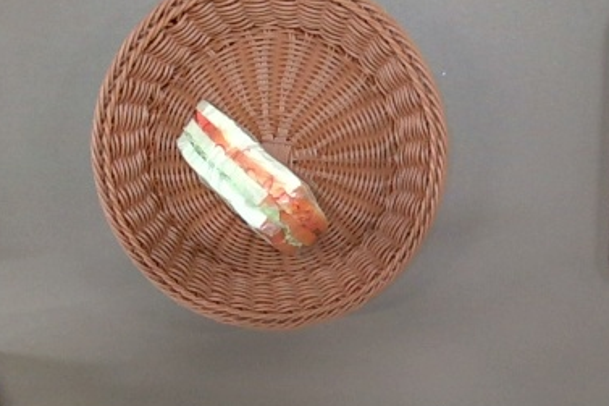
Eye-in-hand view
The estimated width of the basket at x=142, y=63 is 29.2 cm.
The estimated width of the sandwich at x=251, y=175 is 4.9 cm.
